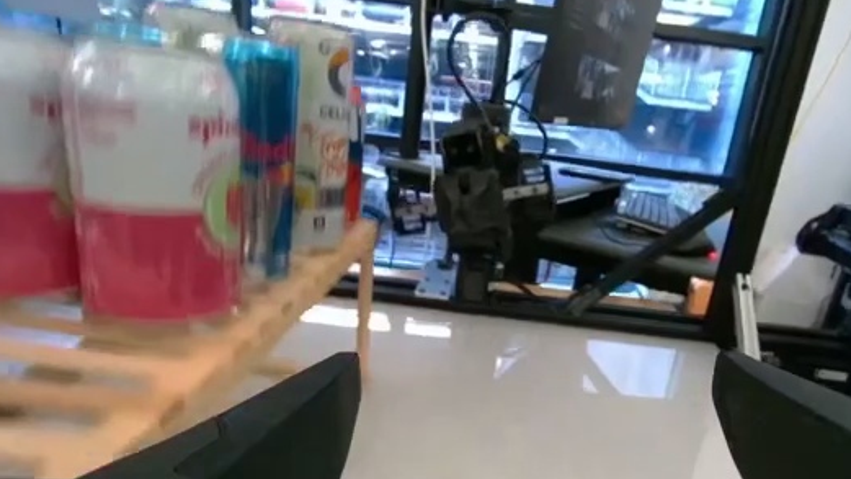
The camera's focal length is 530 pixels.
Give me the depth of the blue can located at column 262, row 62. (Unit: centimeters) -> 26.9
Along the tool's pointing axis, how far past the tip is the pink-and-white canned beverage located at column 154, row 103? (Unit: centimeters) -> 11.7
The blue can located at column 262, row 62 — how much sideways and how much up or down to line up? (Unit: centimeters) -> left 12.4 and up 6.9
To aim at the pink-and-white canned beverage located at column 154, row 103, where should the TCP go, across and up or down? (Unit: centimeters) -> left 13.8 and up 5.1
